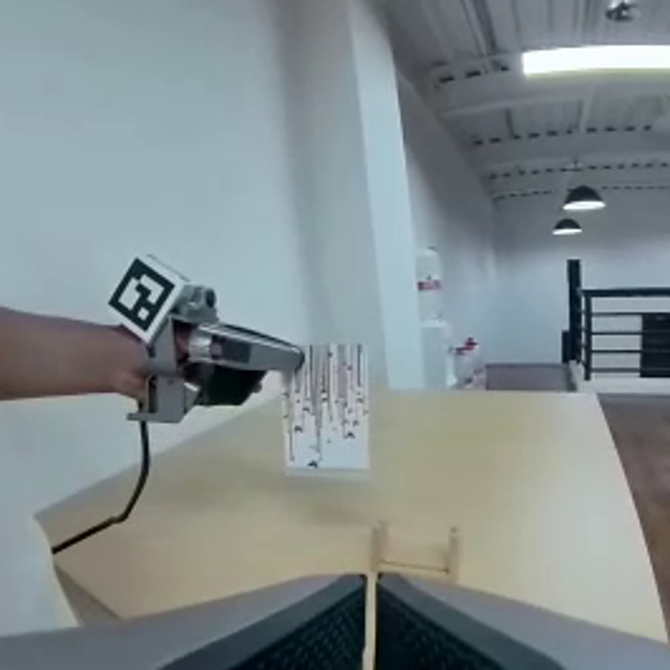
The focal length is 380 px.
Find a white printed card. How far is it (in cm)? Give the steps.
Position in the image: (323, 409)
Edges: (326, 343), (326, 469)
Span in pixels = 469 - 343 = 126 px
Real span: about 13.1 cm
Distance from the camera = focal length * real span / span in pixels = 380 * 13.1 / 126 = 39.5 cm
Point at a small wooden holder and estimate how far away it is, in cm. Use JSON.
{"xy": [416, 552], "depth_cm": 43.1}
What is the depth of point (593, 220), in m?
4.53
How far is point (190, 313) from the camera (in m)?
0.35
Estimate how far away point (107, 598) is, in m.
0.38
